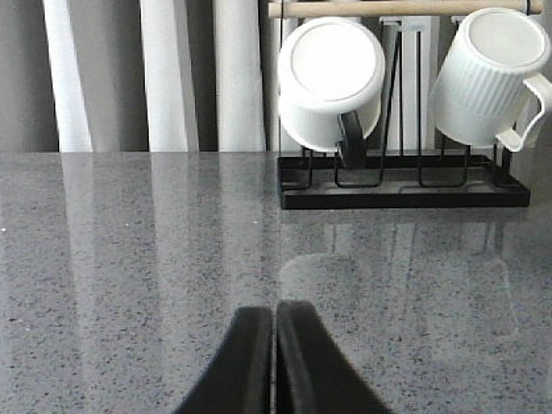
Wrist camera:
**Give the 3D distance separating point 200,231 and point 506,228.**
roughly 249 mm

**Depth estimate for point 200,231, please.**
roughly 531 mm

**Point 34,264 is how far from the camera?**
roughly 478 mm

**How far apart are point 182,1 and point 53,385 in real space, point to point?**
roughly 489 mm

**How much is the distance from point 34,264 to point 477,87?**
roughly 371 mm

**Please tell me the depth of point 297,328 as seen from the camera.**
roughly 103 mm

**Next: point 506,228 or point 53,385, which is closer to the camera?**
point 53,385

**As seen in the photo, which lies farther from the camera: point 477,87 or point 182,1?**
point 182,1

